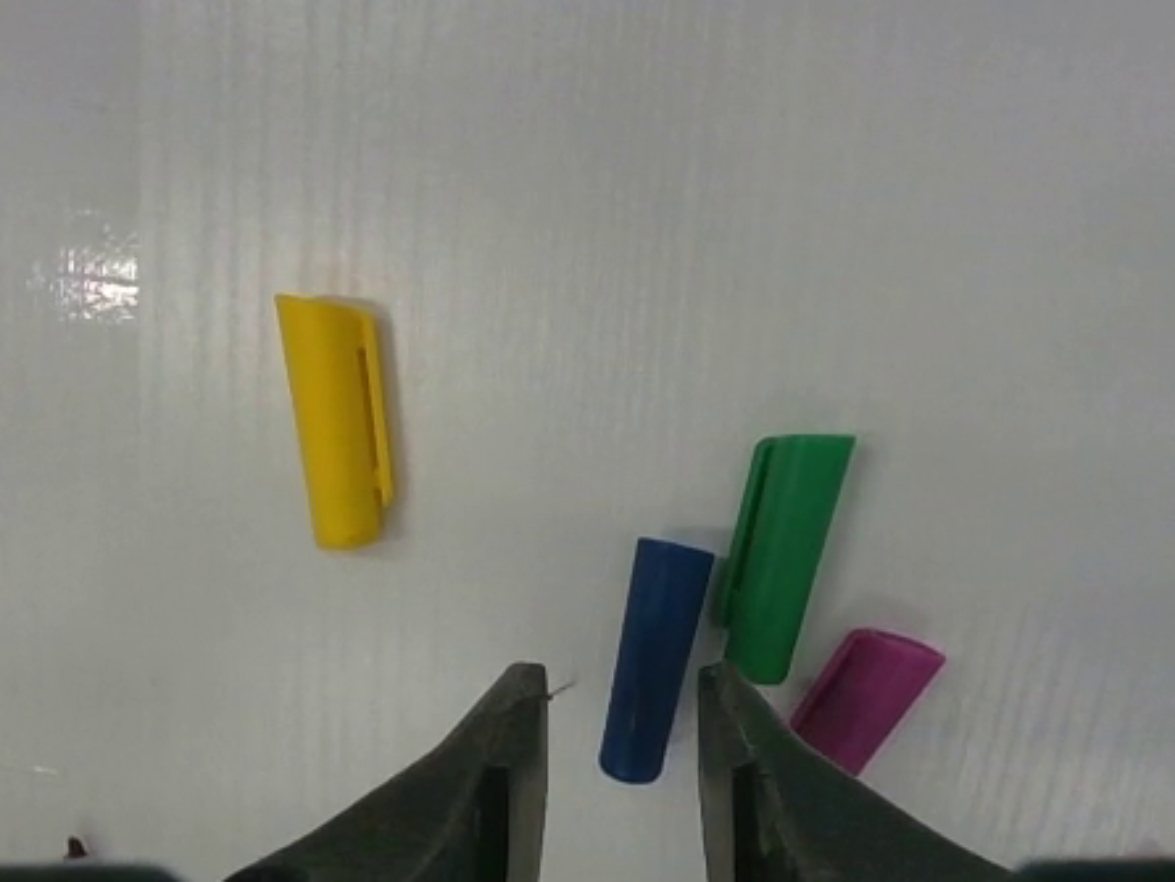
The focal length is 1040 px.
### If an outpainting tool extended the scene outward past the yellow cap @ (333, 362), away from the blue cap @ (673, 572), which border would grow, left or right?
left

### To reach the blue cap @ (673, 572) starting at the yellow cap @ (333, 362), which would be the wrong way to move in the image, left or right?
left

### Trimming the image from the bottom edge upward, which of the yellow cap @ (333, 362) or the blue cap @ (673, 572) stays visible longer?
the yellow cap

